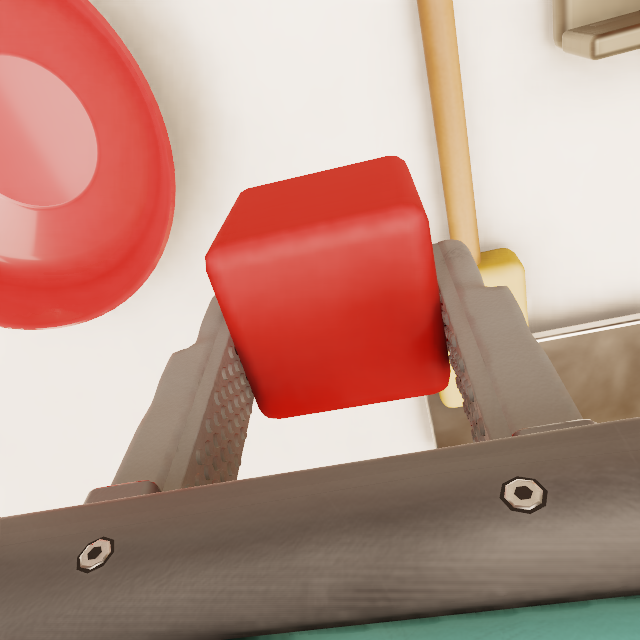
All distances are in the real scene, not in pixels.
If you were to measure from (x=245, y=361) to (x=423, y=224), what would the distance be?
0.052 m

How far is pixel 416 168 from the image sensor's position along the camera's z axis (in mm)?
301

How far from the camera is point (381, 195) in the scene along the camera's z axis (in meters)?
0.117

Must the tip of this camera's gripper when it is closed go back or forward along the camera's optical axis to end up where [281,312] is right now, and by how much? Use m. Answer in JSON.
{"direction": "back", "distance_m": 0.033}

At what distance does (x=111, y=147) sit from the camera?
0.289m

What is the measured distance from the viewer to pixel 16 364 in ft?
1.255

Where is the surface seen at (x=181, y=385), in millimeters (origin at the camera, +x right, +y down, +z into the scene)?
(-30, 14, 114)

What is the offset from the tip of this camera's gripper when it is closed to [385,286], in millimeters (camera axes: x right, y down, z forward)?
(8, 0, -38)

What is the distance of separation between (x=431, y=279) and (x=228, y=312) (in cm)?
4.6

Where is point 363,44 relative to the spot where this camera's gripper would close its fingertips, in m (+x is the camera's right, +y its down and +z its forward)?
(0.016, -0.132, 0.116)

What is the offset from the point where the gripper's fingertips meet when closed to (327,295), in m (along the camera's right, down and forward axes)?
(-0.004, 0.002, -0.036)

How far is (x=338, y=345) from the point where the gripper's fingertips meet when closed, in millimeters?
32

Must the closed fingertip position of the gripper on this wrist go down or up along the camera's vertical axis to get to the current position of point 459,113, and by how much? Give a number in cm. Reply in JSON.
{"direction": "up", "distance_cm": 9.6}

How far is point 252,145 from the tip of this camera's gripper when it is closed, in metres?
0.176

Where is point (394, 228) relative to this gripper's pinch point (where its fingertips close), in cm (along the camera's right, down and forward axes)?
(0.9, -1.1, -4.4)

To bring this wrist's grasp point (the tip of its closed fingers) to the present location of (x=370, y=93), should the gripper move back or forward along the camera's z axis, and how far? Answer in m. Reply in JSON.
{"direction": "forward", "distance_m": 0.128}

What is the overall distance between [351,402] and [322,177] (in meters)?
0.060

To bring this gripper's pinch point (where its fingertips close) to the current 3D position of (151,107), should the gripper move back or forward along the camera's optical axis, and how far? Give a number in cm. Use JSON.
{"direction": "forward", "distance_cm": 8.2}

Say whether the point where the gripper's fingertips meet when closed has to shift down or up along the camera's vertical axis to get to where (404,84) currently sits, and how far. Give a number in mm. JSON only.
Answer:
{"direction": "up", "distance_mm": 116}

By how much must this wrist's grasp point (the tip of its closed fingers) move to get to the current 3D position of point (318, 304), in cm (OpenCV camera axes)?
(-0.6, 0.4, -3.5)
